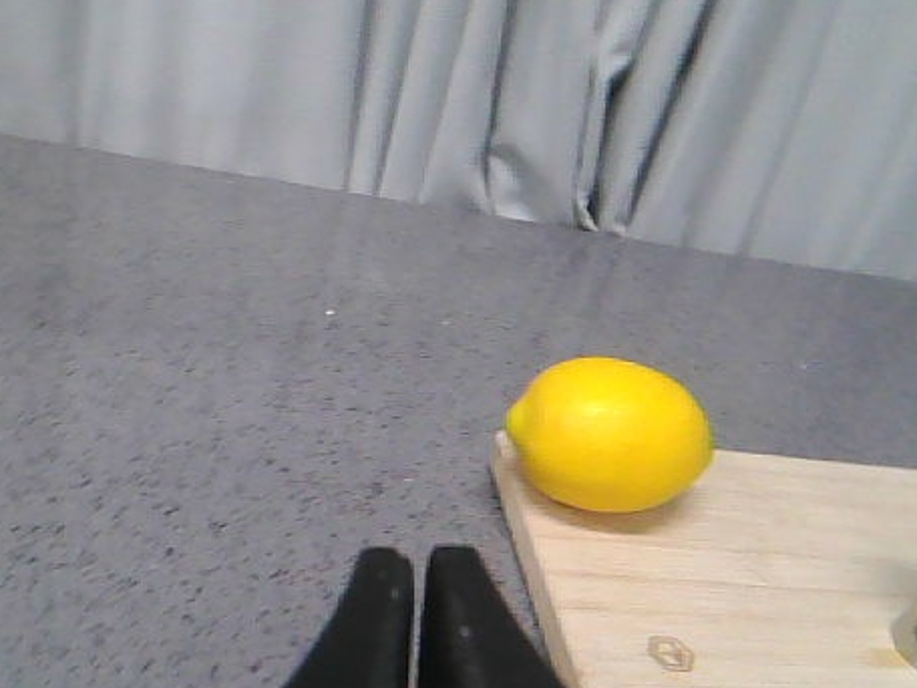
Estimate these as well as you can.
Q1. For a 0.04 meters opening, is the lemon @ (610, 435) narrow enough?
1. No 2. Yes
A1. 1

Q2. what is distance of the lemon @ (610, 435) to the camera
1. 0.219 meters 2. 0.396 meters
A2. 2

